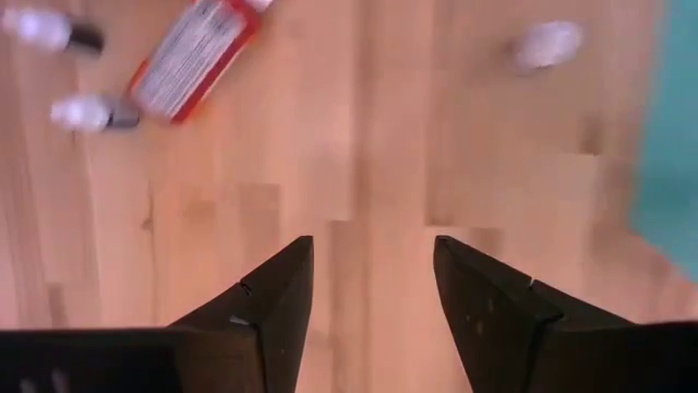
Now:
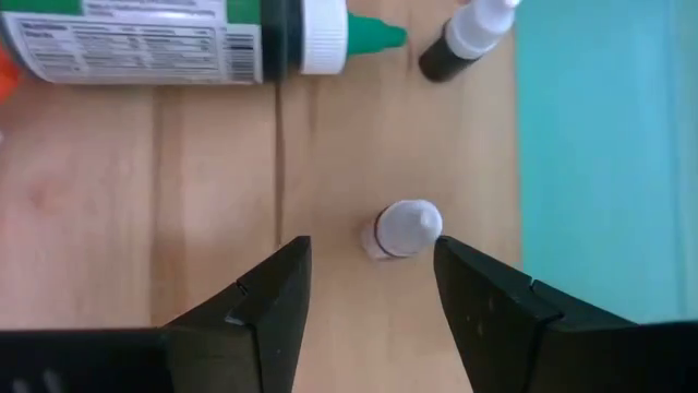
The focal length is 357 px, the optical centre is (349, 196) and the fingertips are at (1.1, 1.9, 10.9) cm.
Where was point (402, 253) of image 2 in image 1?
[548, 63]
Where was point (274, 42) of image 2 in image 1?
out of view
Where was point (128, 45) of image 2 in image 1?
out of view
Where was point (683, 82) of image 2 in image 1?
out of view
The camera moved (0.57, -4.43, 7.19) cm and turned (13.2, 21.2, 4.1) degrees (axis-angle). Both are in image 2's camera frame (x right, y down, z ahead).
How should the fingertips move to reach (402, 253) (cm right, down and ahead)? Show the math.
Same point in image 1: (548, 63)
Lens distortion: small
Without the rotation = (548, 63) rotated by (-13.2, -21.2, -4.1) degrees = (387, 154)
Disparity in y = 154 − 253 = -99 px
Pixels from centre = 154 − 196 = -42 px
Depth = (focal length × move down − pixels from centre × move ahead) / disparity = (357 × (-4.43) − (-42) × 7.19) / (-99) = (-1581.51 − (-301.98)) / (-99) = -1279.53 / (-99) = 12.9 cm
Right of the camera = (x − centre x) × depth / focal length = (402 − 349) × 12.9 / 357 = 1.9 cm
Down from the camera = (y − centre y) × depth / focal length = (253 − 196) × 12.9 / 357 = 2.1 cm
Offset = (right, down, depth) − fingertips = (1.9, 2.1, 12.9) − (1.1, 1.9, 10.9) = (0.8, 0.2, 2.0) cm
Between the fingers? no
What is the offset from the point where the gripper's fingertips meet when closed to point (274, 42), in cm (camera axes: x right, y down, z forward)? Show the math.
Same point in image 1: out of view, so can't triangulate
Depth ≈ 10.8 cm
Right of the camera = (x − centre x) × depth / focal length = (274 − 349) × 10.8 / 357 = -2.3 cm
Down from the camera = (y − centre y) × depth / focal length = (42 − 196) × 10.8 / 357 = -4.7 cm
Offset = (right, down, depth) − fingertips = (-2.3, -4.7, 10.8) − (1.1, 1.9, 10.9) = (-3.4, -6.6, -0.1) cm
Between the fingers? no
